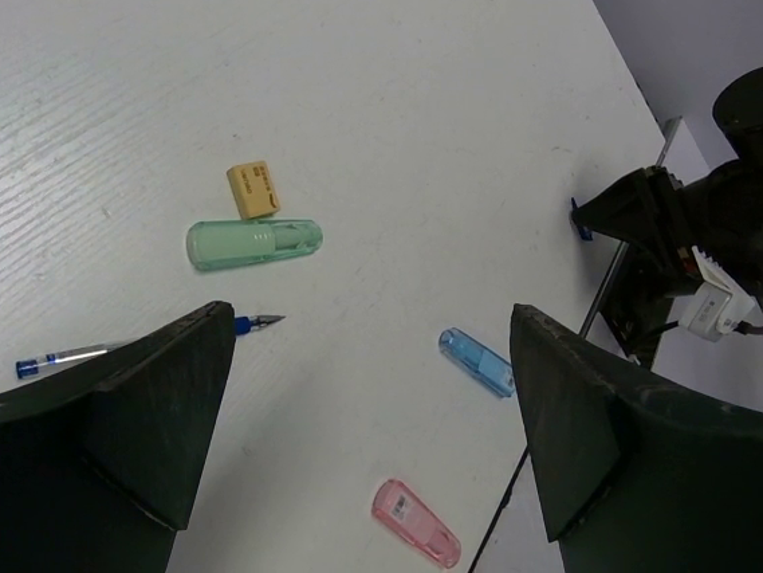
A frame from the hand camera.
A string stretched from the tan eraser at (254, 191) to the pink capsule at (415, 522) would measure 24.1 cm.
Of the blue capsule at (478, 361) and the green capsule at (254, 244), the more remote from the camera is the blue capsule.
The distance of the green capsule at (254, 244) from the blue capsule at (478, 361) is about 20.1 cm.
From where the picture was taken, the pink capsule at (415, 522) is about 35.1 cm away.
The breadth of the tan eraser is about 2.5 cm.
